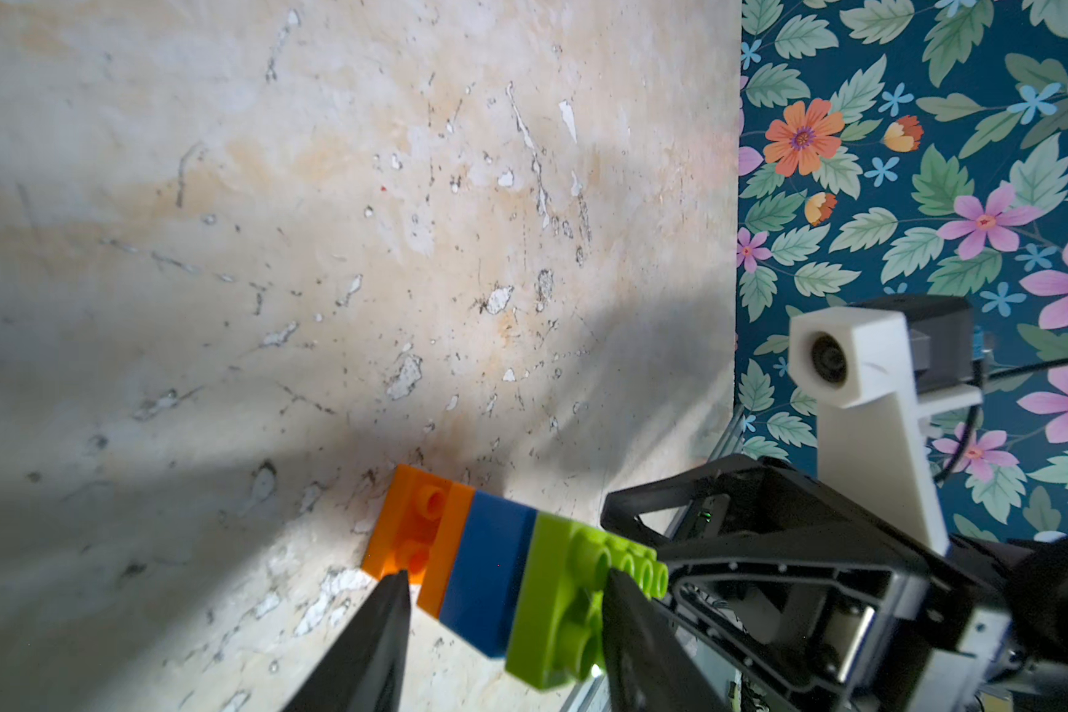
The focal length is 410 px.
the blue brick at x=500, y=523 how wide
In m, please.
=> ~0.018m
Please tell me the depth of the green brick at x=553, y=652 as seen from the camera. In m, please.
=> ~0.090m
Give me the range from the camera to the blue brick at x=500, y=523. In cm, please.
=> ~10.6cm
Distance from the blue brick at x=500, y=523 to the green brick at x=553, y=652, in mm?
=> ~28mm
